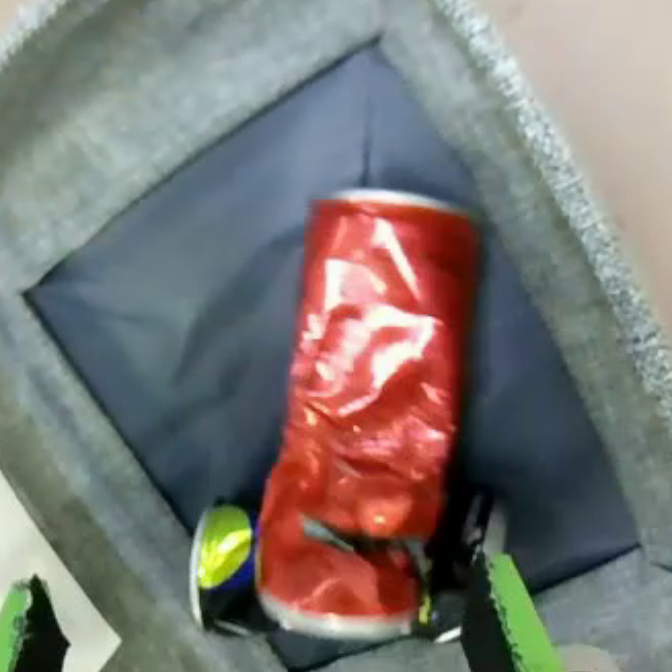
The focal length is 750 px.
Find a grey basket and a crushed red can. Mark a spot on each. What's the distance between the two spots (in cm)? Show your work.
Grey basket: pixel (208, 7), depth ≈ 19.6 cm
Crushed red can: pixel (354, 488), depth ≈ 20.1 cm
Gap across the image ≈ 14.3 cm
Depth gap = 20.1 - 19.6 = 0.5 cm
Total distance = √(gap across the image² + depth gap²) = √(14.3² + 0.5²) = 14.3 cm
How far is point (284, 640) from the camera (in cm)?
30.7
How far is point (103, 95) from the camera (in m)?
0.22
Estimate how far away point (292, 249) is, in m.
0.25
